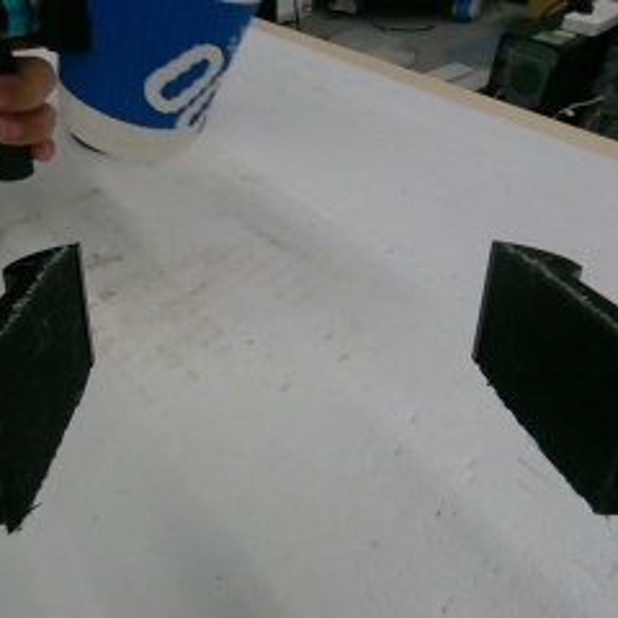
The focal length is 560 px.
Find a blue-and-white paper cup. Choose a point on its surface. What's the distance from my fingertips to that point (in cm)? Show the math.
Where the fingertips would meet: at (283, 340), depth ≈ 11.2 cm
Blue-and-white paper cup: at (142, 83), depth ≈ 19.8 cm
Ahead = object depth - fingertip depth = 19.8 - 11.2 = 8.6 cm
Right of the fingertips ≈ -4.3 cm
Down from the fingertips ≈ -8.6 cm
Total distance = √(ahead² + right² + down²) = √(8.6² + (-4.3)² + (-8.6)²) = 12.9 cm
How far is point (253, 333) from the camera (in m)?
0.272
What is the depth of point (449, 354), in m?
0.260
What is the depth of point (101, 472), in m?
0.220
